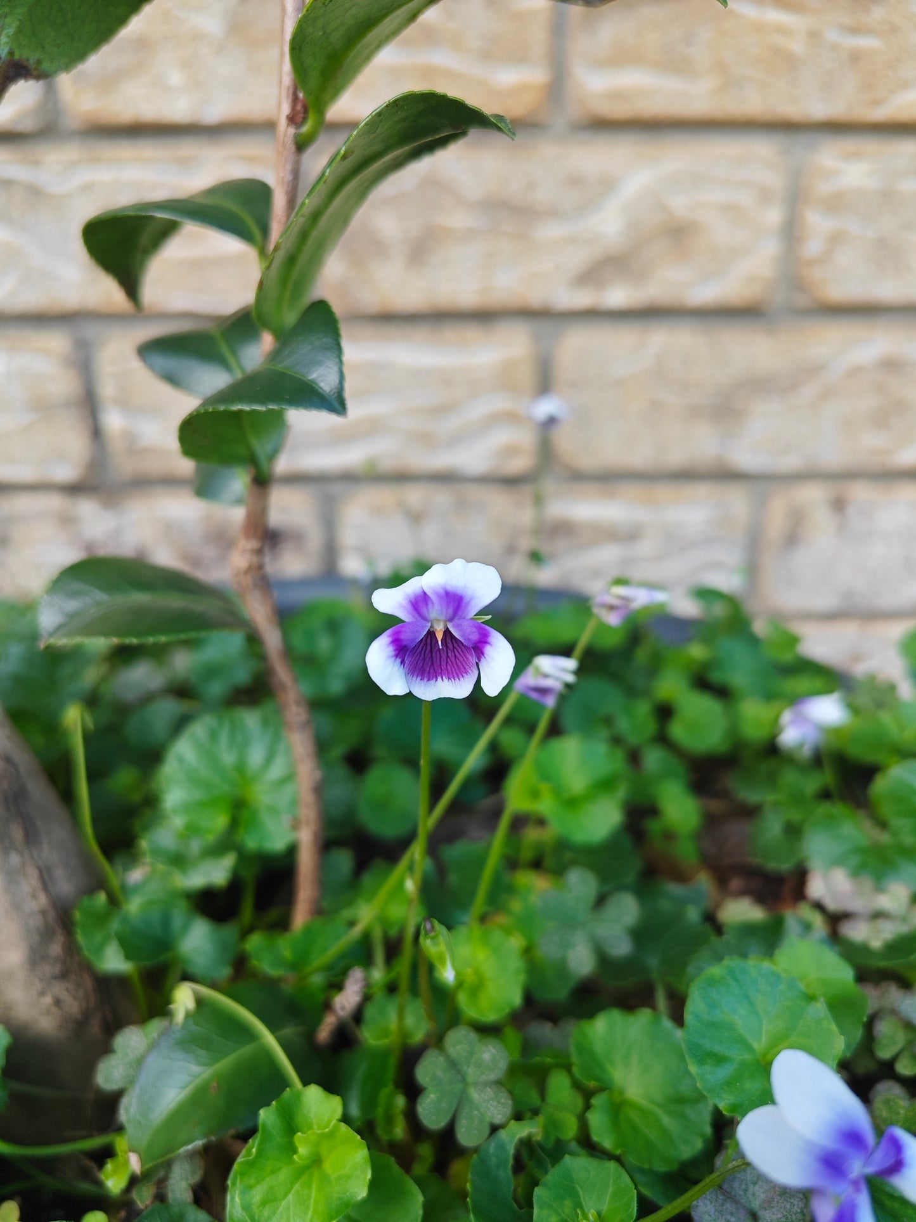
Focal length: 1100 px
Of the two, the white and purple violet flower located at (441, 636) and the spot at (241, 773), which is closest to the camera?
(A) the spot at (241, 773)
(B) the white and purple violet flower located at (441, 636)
(B)

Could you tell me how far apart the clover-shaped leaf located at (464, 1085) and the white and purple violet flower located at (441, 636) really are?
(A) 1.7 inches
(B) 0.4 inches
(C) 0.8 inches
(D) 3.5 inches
(D)

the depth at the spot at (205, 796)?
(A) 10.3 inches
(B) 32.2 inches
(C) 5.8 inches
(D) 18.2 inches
(A)

